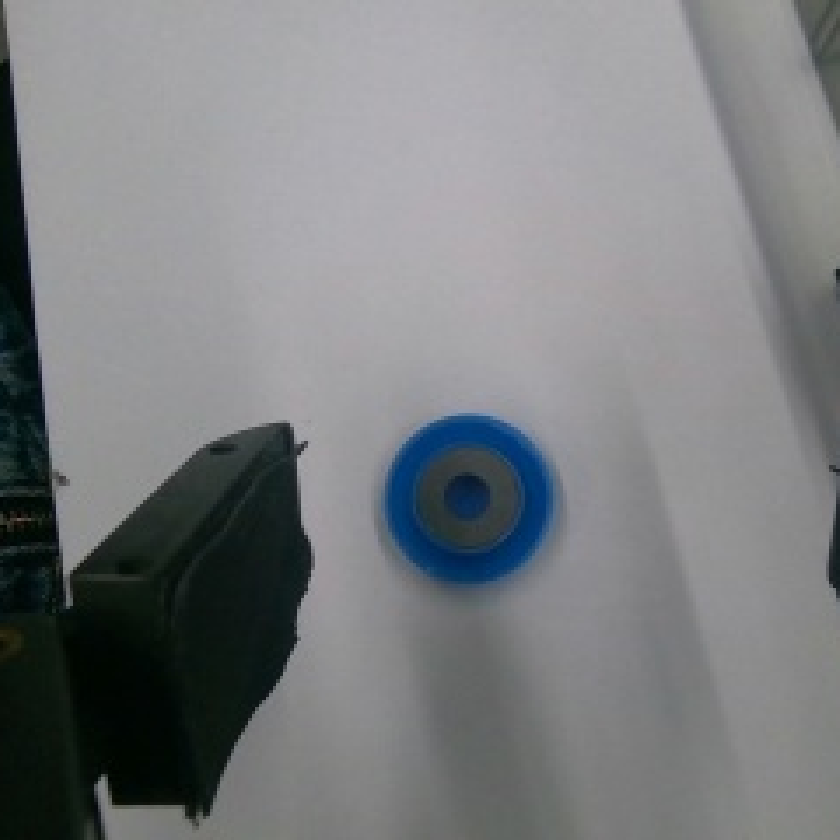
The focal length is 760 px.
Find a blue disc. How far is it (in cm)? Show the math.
Position in the image: (467, 481)
Edge pixels: (386, 500), (551, 500)
Size in pixels = 551 − 386 = 165 px
Physical size ≈ 2.9 cm
Distance = focal length × physical size ÷ size in pixels = 760 × 2.9 ÷ 165 = 13.4 cm
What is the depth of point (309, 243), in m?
0.147
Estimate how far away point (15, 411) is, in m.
0.199
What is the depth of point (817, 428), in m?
0.138
